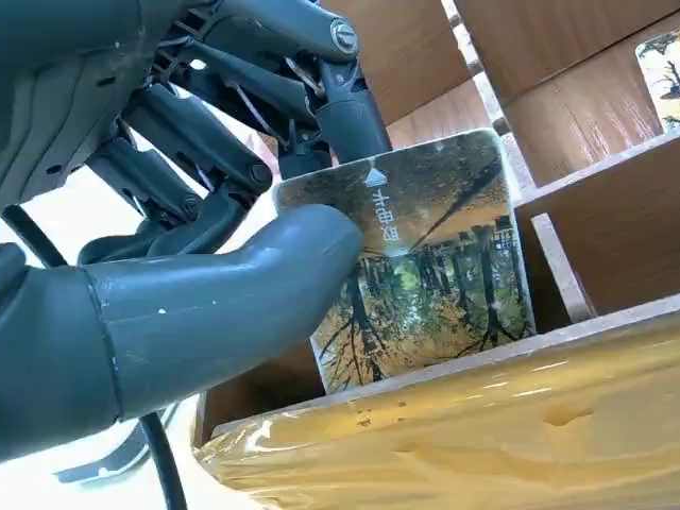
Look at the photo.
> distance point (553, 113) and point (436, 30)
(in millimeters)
Estimated: 65 mm.
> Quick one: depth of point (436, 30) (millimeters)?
Point (436, 30) sits about 206 mm away.
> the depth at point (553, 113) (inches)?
The camera is 7.2 in from point (553, 113).
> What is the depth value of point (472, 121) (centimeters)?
About 20.4 cm.
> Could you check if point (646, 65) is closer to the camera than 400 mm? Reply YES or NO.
YES.
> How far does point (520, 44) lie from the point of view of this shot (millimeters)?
Maybe 186 mm.
